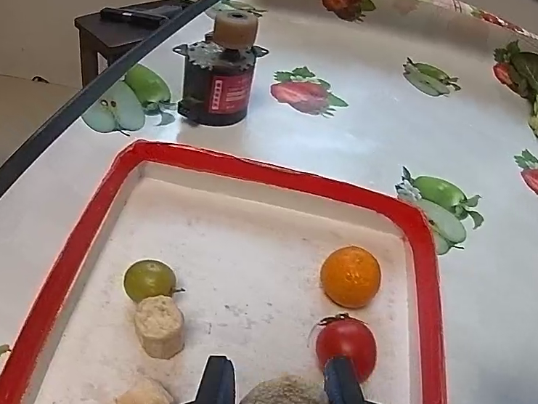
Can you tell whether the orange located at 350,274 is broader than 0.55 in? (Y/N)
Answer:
Y
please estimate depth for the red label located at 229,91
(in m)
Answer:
Estimated at 0.337 m.
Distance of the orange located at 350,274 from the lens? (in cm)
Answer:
Looks like 24.8 cm.
